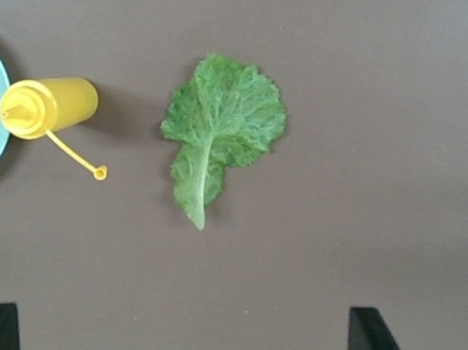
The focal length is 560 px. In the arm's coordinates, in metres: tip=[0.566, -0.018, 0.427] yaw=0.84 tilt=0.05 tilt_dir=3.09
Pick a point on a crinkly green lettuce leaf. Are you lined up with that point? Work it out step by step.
Crinkly green lettuce leaf: at (218, 124)
Going straight down, the gripper lands at: (225, 144)
Error right in the image ≈ -0.006 m
Error up in the image ≈ 0.022 m
Image right, in the arm's axes = (cos(yaw), sin(yaw)) = (cos(0.84), sin(0.84)) = (0.667, 0.745)
Image up, in the arm's axes = (-sin(yaw), cos(yaw)) = (-0.745, 0.667)
Move = error right · image right + error up · image up = -0.006 · (0.667, 0.745) + 0.022 · (-0.745, 0.667) = (-0.020, 0.010) m
New position = tip + move = (0.566, -0.018) + (-0.020, 0.010) = (0.546, -0.008) m
Distance to move = √((-0.020)² + 0.010²) = 0.022 m
Lined up (within 0.02 m)? 0.022 ≥ 0.02, so no
